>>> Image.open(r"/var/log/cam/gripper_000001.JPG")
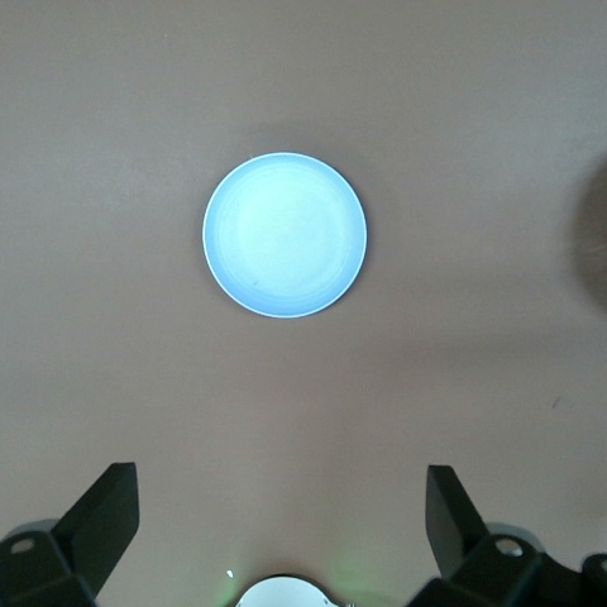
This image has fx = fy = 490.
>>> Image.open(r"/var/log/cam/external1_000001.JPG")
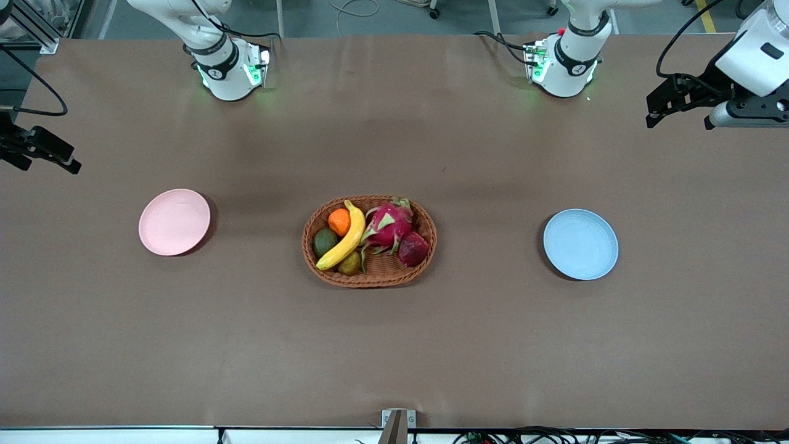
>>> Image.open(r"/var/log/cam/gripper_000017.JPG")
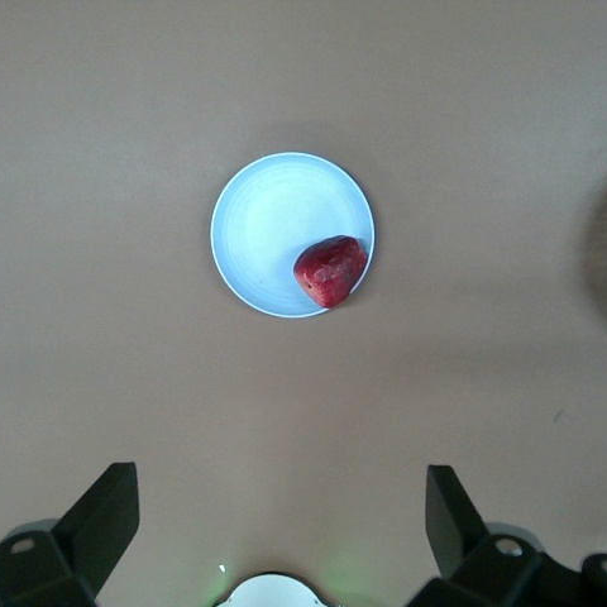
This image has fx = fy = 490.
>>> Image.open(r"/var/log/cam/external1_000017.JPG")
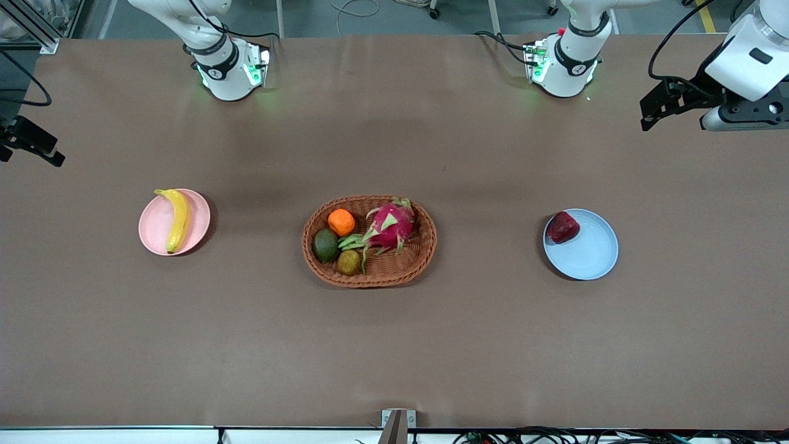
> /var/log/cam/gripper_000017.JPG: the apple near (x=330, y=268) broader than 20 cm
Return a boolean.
False
